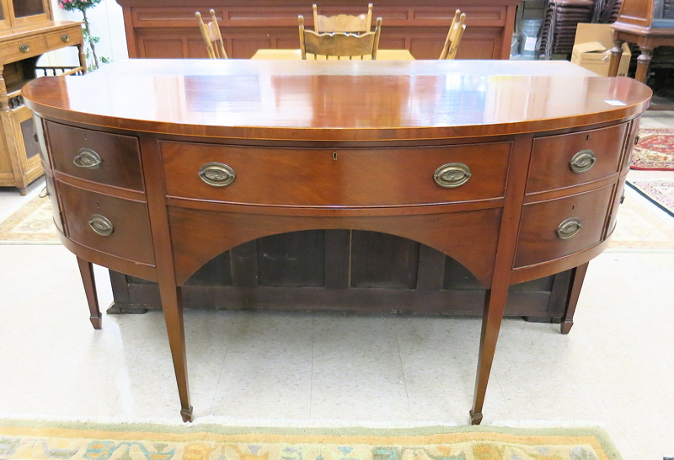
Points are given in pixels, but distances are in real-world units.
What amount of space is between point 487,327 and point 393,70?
90 centimetres

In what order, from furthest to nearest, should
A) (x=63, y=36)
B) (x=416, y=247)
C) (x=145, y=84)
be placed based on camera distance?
(x=63, y=36) > (x=416, y=247) > (x=145, y=84)

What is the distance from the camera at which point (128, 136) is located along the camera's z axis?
1.20m

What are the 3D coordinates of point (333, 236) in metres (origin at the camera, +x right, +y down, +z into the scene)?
(-0.01, 0.02, 1.81)

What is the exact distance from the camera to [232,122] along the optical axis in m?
1.14

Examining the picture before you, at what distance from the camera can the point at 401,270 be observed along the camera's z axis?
6.12 ft

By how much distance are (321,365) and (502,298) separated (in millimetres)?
661

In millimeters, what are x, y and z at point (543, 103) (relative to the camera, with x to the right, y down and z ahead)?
(491, -301, 1318)

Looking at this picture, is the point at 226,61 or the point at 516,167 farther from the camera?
the point at 226,61

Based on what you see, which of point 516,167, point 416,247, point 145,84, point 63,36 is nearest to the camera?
point 516,167

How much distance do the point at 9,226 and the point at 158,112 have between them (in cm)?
193

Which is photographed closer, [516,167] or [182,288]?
[516,167]

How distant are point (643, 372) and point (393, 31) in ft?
10.5

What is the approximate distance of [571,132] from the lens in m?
1.23

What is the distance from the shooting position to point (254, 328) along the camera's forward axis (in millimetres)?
1963

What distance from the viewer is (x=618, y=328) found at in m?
1.98

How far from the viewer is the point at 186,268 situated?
1346 mm

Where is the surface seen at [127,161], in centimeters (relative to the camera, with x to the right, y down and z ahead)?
(-46, -15, 123)

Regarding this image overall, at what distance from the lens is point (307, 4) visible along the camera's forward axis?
412 cm

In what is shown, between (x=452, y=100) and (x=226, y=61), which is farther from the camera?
(x=226, y=61)

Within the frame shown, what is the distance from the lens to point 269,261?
186 cm

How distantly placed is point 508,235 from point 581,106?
1.11ft

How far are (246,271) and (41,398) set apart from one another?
0.70 m
